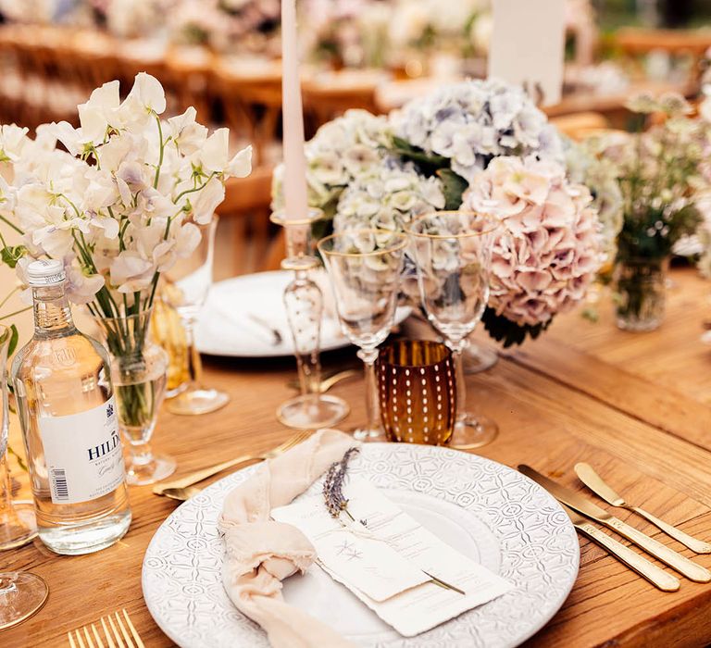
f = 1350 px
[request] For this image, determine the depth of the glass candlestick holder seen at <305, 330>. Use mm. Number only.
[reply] 1251
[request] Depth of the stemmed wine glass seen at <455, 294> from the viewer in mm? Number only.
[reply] 1146
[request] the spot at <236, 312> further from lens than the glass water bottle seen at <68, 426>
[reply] yes
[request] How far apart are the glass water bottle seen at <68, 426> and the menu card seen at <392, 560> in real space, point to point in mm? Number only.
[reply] 254
